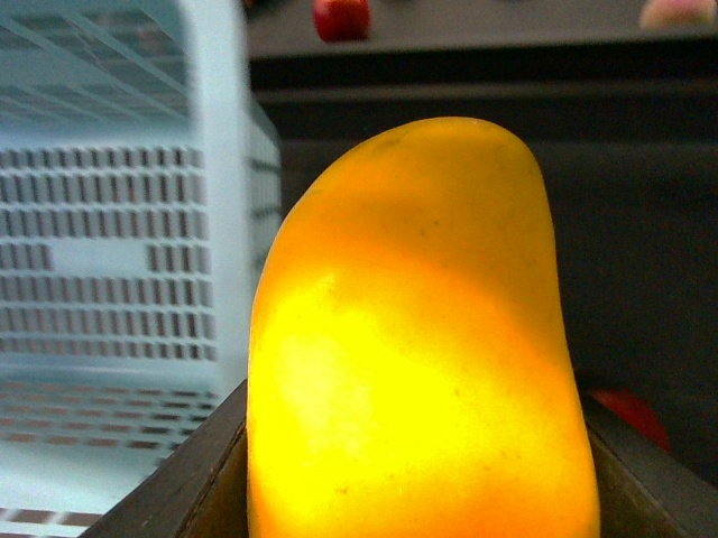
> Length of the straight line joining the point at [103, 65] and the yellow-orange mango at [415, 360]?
25.0 centimeters.
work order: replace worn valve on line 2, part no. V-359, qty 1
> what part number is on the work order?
V-359
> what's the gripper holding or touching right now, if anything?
a smooth yellow-orange object
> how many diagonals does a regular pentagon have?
a regular pentagon has five diagonals.
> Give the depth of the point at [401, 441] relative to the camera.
6.3 centimeters.
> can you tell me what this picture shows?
a close-up of a smooth yellow-orange object in front of the camera, with a pale slotted plastic basket on the left and a few blurry red things on a dark surface behind it.
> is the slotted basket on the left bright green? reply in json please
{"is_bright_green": false, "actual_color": "pale bluish white"}
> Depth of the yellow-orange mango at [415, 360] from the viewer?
6.4 centimeters.
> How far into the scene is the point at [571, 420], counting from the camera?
6.7 centimeters.
